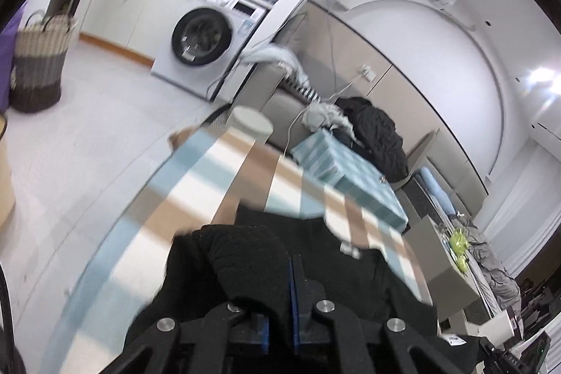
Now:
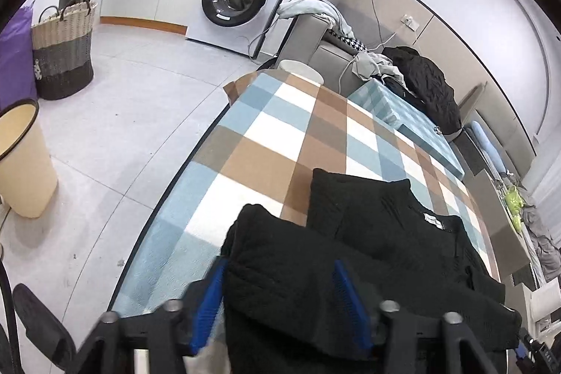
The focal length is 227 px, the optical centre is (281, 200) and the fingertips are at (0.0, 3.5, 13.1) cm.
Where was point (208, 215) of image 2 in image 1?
[128, 266]
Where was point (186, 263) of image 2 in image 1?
[106, 306]
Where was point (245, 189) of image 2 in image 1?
[161, 245]
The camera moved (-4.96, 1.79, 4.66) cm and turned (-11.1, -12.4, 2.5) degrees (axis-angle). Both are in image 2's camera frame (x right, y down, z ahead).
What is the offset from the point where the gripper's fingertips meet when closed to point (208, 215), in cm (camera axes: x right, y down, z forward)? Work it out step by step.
Match in image 1: (128, 266)
Lens distortion: too large to triangulate
Depth ≈ 19.6 cm
Right of the camera ≈ -6.5 cm
Down from the camera ≈ 1.4 cm
From the fingertips = (right, down, depth) - fingertips = (-6.5, 1.4, 19.6) - (0.0, 3.5, 13.1) = (-6.5, -2.1, 6.5) cm
If I closed now, would that point be between the fingertips? no
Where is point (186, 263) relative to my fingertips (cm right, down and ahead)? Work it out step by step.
Match in image 1: (106, 306)
Lens distortion: too large to triangulate
Depth ≈ 16.4 cm
Right of the camera ≈ -7.6 cm
Down from the camera ≈ 5.1 cm
From the fingertips = (right, down, depth) - fingertips = (-7.6, 5.1, 16.4) - (0.0, 3.5, 13.1) = (-7.6, 1.6, 3.3) cm
If I closed now, would that point be between the fingertips? no
